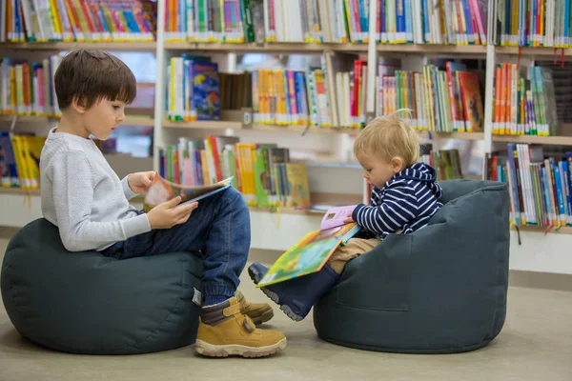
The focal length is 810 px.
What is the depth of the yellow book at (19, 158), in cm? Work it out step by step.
Edge pixels: (15, 134), (25, 188)
Physical size ≈ 31.6 cm
Size in the image = √((25 − 15)² + (188 − 134)²) = 55 px
Distance = focal length × physical size ÷ size in the image = 810 × 31.6 ÷ 55 = 465.4 cm
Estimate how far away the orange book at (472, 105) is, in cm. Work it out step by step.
Edge pixels: (467, 71), (476, 131)
Physical size ≈ 29.4 cm
Size in the image = √((476 − 467)² + (131 − 71)²) = 61 px
Distance = focal length × physical size ÷ size in the image = 810 × 29.4 ÷ 61 = 390.4 cm
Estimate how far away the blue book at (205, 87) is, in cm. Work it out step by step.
Edge pixels: (205, 61), (205, 120)
Physical size ≈ 31.8 cm
Size in the image = 120 − 61 = 59 px
Distance = focal length × physical size ÷ size in the image = 810 × 31.8 ÷ 59 = 436.6 cm
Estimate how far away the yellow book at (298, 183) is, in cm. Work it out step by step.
Edge pixels: (297, 162), (298, 208)
Physical size ≈ 24.3 cm
Size in the image = √((298 − 297)² + (208 − 162)²) = 46 px
Distance = focal length × physical size ÷ size in the image = 810 × 24.3 ÷ 46 = 427.9 cm
